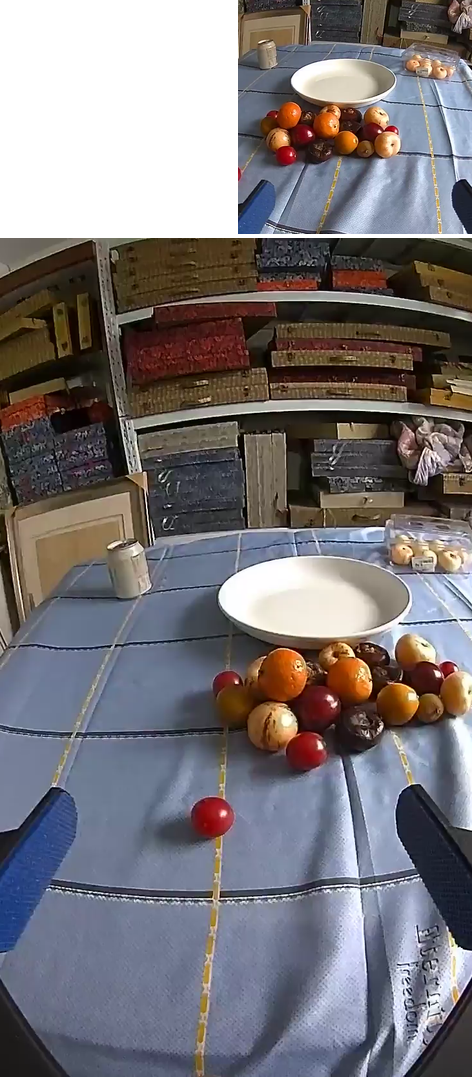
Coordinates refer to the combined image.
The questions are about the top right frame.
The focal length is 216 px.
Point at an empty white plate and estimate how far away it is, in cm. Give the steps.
Pixel: (344, 82)
Opposite edges: (290, 83), (396, 83)
Size in the image = 396 - 290 = 106 px
Real size ≈ 25.5 cm
Distance from the camera = focal length * real size / size in the image = 216 * 25.5 / 106 = 52.0 cm
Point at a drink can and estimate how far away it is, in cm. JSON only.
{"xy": [267, 53], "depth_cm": 61.3}
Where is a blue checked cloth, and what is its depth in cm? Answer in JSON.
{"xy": [454, 137], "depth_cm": 40.2}
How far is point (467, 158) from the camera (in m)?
0.355
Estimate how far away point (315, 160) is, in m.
0.331
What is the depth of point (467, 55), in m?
1.409
